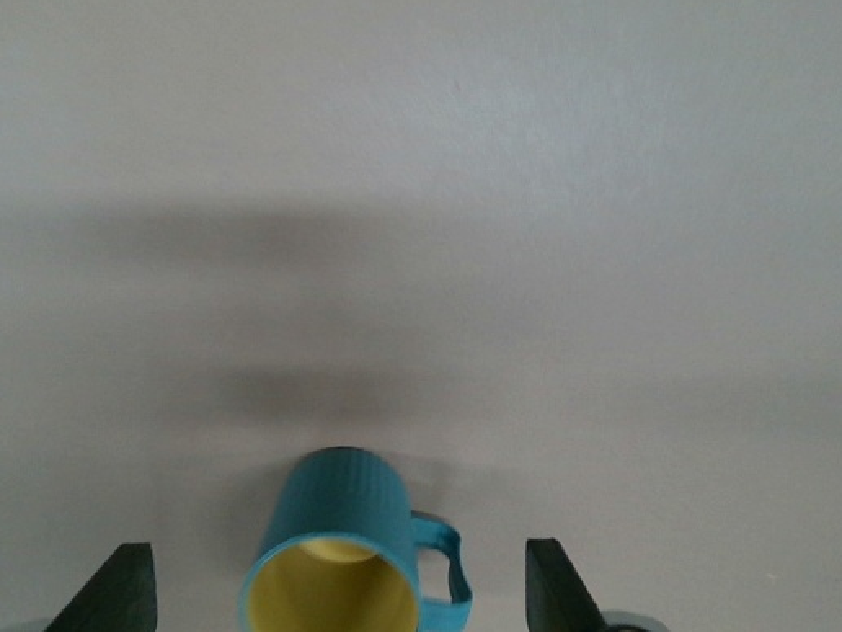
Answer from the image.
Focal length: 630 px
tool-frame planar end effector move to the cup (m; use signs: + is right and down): (-0.012, 0.116)
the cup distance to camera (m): 0.337
